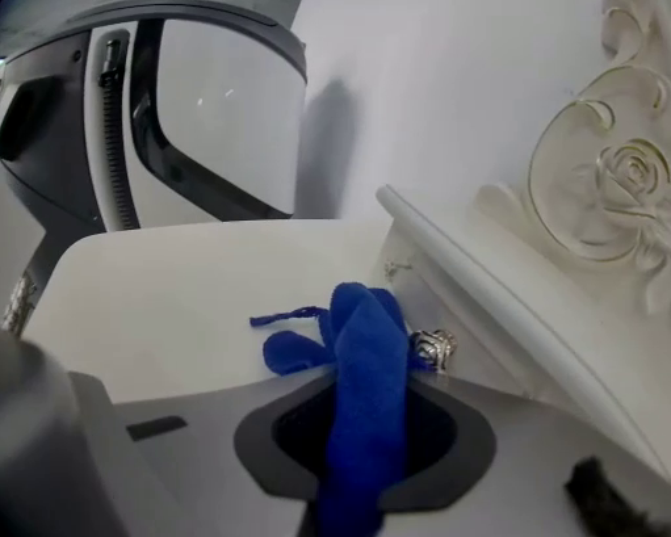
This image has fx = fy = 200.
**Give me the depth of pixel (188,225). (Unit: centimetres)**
Around 19.9cm

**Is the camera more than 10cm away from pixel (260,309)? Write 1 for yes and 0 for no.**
1

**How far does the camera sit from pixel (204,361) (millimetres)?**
Around 105mm

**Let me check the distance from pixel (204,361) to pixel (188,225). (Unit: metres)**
Around 0.162m

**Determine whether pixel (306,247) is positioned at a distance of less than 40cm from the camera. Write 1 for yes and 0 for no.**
1

